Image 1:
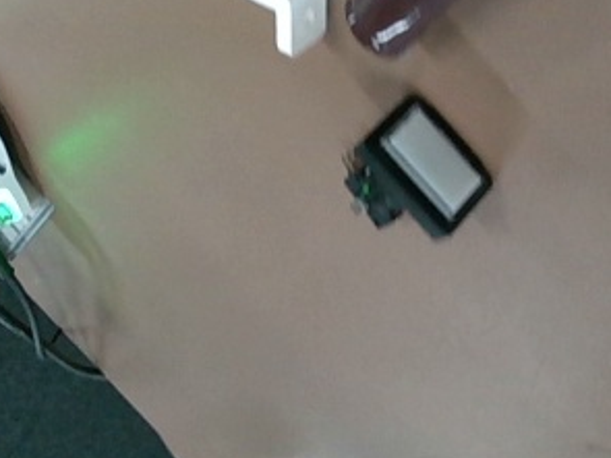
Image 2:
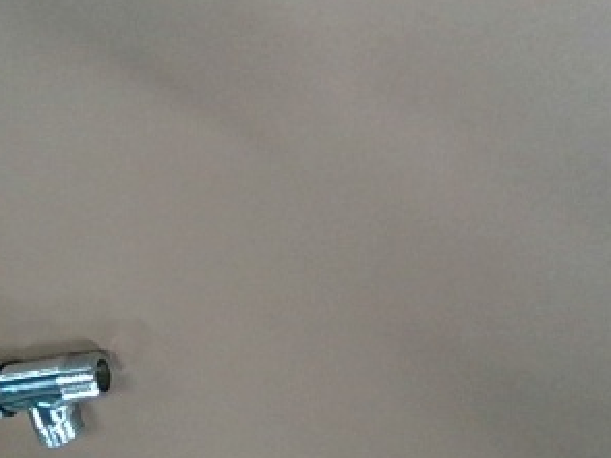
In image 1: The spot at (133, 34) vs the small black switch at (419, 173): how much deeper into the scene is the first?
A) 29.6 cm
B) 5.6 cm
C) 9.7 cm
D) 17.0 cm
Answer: C) 9.7 cm
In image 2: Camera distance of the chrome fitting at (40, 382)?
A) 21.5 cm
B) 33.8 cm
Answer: B) 33.8 cm
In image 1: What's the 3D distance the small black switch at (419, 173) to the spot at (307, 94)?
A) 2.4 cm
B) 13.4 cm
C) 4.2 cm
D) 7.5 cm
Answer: D) 7.5 cm
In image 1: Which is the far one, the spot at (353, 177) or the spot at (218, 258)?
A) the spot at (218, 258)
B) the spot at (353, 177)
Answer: A) the spot at (218, 258)
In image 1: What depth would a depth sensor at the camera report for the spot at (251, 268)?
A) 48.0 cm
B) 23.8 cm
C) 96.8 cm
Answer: A) 48.0 cm
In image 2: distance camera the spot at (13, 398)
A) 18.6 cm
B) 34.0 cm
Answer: B) 34.0 cm
